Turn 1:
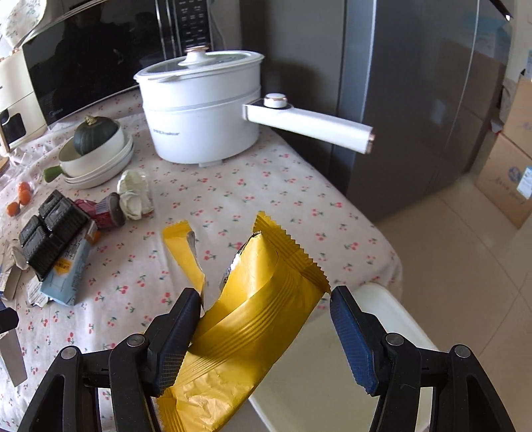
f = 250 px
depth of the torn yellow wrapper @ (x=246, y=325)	7.6 centimeters.
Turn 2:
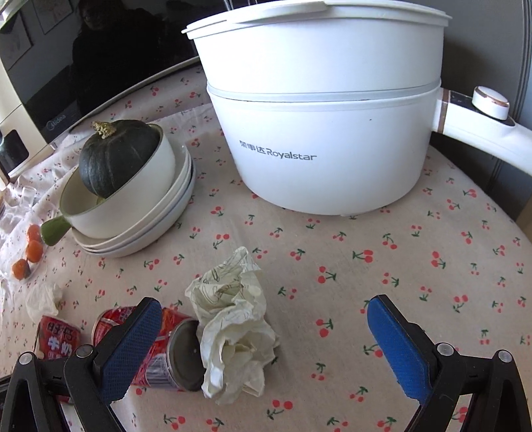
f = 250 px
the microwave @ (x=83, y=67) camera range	21.5 centimeters.
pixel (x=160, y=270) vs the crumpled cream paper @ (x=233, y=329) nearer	The crumpled cream paper @ (x=233, y=329).
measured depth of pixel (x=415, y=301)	15.3 centimeters.
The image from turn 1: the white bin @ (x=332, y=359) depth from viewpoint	26.3 centimeters.
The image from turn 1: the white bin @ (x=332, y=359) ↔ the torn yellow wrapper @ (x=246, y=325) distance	24.5 centimeters.
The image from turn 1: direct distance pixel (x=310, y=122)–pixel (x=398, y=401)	35.1 centimeters.
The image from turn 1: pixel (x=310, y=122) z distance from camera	33.5 centimeters.
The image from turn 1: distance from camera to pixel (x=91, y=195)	38.0 centimeters.
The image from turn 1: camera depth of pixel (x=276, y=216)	33.4 centimeters.
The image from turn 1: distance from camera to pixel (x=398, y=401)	3.9 centimeters.
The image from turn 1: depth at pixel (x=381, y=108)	38.6 centimeters.
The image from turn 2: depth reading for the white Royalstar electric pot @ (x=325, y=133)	14.8 centimeters.
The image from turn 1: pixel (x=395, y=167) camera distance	53.4 centimeters.
